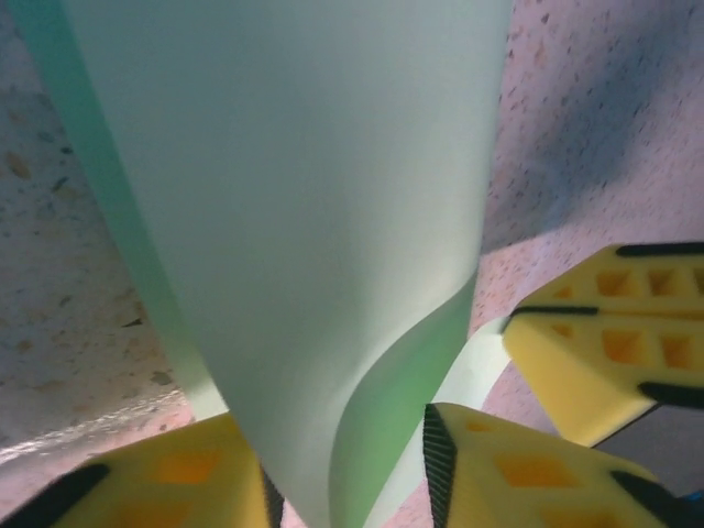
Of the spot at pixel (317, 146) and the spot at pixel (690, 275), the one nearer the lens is the spot at pixel (317, 146).
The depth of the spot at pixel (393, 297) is 122 mm.
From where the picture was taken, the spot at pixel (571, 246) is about 199 mm away.
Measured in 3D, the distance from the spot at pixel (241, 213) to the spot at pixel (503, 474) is 61 mm.
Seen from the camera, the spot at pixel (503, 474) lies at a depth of 63 mm.
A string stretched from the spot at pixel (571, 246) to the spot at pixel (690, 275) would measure 82 mm.
